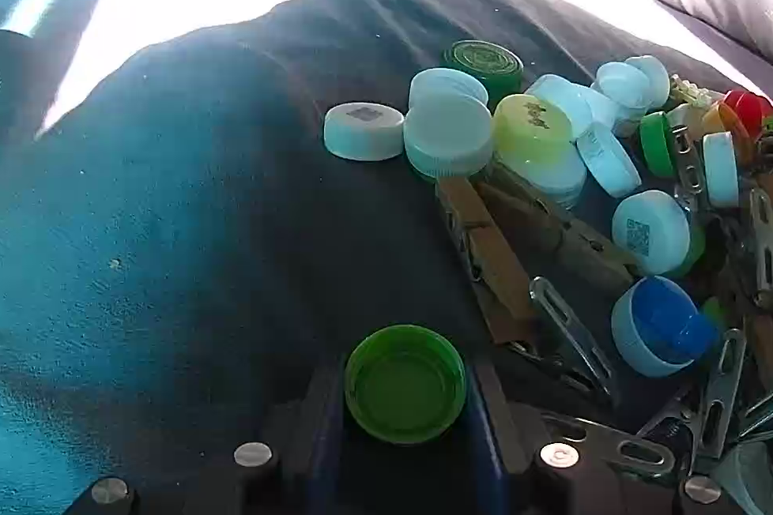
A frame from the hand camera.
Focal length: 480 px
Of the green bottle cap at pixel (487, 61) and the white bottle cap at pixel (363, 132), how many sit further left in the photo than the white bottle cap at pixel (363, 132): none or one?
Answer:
none
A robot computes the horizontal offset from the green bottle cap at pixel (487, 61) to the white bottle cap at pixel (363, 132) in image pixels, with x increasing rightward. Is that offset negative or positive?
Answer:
negative
